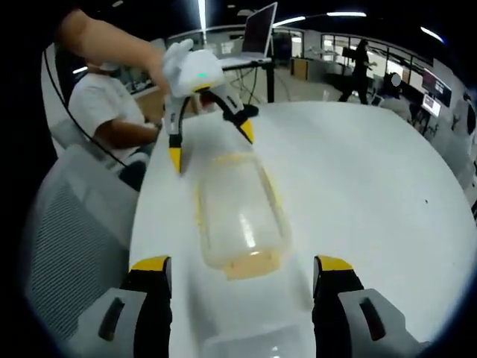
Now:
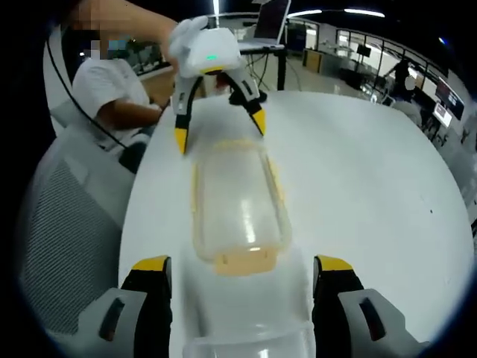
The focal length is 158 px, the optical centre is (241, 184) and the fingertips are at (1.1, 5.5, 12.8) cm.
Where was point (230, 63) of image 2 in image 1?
[217, 79]
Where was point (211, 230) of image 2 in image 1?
[215, 238]
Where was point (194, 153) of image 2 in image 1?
[190, 170]
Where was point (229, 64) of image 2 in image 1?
[215, 81]
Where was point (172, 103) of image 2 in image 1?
[164, 123]
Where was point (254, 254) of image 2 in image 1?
[258, 257]
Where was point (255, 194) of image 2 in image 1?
[253, 202]
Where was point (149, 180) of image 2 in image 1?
[152, 197]
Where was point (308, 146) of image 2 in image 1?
[300, 154]
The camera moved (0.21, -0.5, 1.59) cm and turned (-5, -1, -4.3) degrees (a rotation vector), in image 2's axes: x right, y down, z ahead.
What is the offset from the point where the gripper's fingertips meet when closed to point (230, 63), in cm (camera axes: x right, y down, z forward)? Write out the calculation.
Same point in image 1: (217, 79)
Lens distortion: too large to triangulate
Depth by eye ~ 13.6 cm
Right of the camera ~ -1.2 cm
Down from the camera ~ -13.3 cm
From the fingertips = (right, down, depth) - fingertips = (-1.2, -13.3, 13.6) - (1.1, 5.5, 12.8) = (-2.3, -18.8, 0.8) cm
Between the fingers? no
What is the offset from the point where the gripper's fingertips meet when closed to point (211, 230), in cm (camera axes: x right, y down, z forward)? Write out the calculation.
Same point in image 1: (215, 238)
Lens distortion: small
Without the rotation = (215, 238) rotated by (5, 1, 4.3) degrees = (215, 221)
Shift in y = 221 - 230 = -9 px, too small to triangulate
Depth by eye ~ 18.1 cm
Right of the camera ~ -3.6 cm
Down from the camera ~ 5.6 cm
From the fingertips = (right, down, depth) - fingertips = (-3.6, 5.6, 18.1) - (1.1, 5.5, 12.8) = (-4.7, 0.1, 5.3) cm
Between the fingers? no
